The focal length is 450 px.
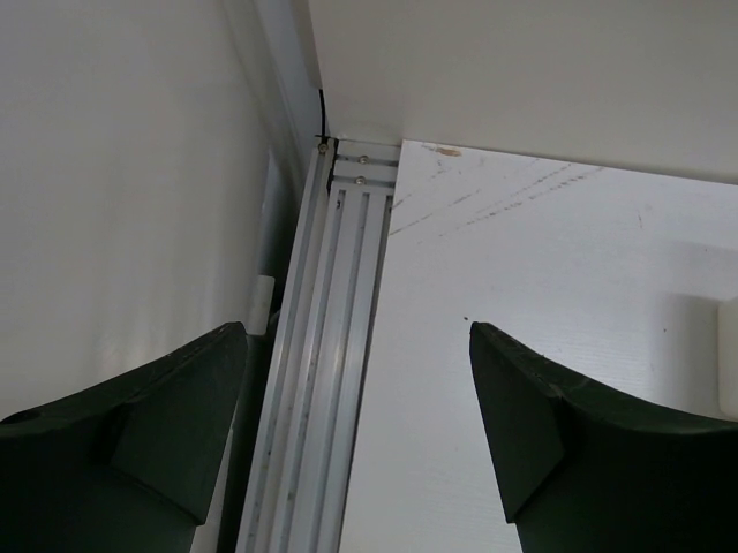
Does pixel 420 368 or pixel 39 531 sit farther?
pixel 420 368

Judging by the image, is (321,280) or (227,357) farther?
(321,280)

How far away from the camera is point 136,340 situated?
36.8 cm

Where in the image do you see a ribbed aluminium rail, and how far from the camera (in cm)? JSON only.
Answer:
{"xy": [334, 380], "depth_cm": 49.4}

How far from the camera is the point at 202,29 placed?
15.04 inches

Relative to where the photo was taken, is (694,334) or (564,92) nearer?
(564,92)

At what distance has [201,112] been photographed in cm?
40.4

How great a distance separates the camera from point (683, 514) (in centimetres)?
5.2

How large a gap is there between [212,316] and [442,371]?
258mm

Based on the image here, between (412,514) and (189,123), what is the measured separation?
1.385 feet

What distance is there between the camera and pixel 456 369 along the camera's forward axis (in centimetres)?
48.3

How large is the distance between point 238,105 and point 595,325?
0.45 metres

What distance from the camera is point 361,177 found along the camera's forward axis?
561 millimetres

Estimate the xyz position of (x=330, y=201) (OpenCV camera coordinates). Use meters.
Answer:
(-0.052, -0.101, 0.555)

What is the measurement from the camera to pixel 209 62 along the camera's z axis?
1.312 feet

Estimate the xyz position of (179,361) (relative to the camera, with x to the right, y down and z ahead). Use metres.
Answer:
(-0.046, 0.019, 0.107)

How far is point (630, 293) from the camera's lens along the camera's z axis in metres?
0.51

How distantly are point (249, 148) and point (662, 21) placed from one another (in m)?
0.41
